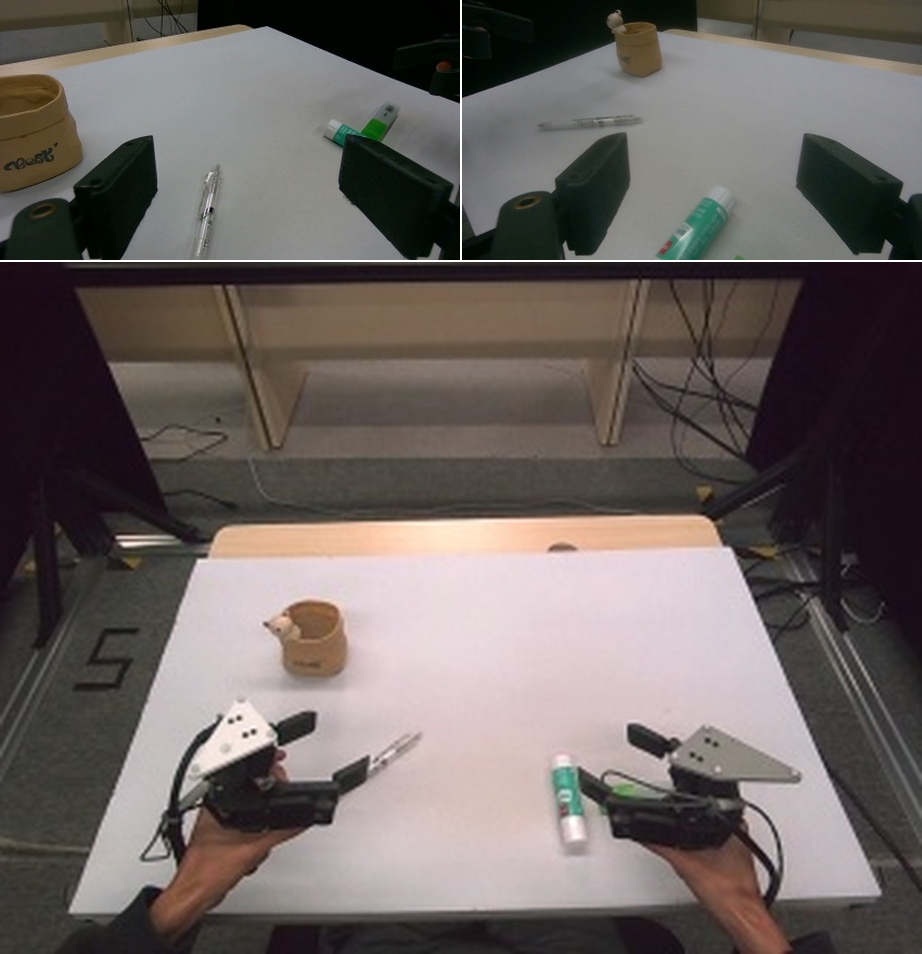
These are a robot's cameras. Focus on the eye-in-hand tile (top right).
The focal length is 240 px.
the spot at (x=706, y=95) vs the spot at (x=651, y=79), which is further away Answer: The spot at (x=651, y=79)
the spot at (x=529, y=81) vs the glue stick @ (x=698, y=224), which is further away Answer: The spot at (x=529, y=81)
the spot at (x=741, y=222) vs the spot at (x=780, y=117), which is further away Answer: The spot at (x=780, y=117)
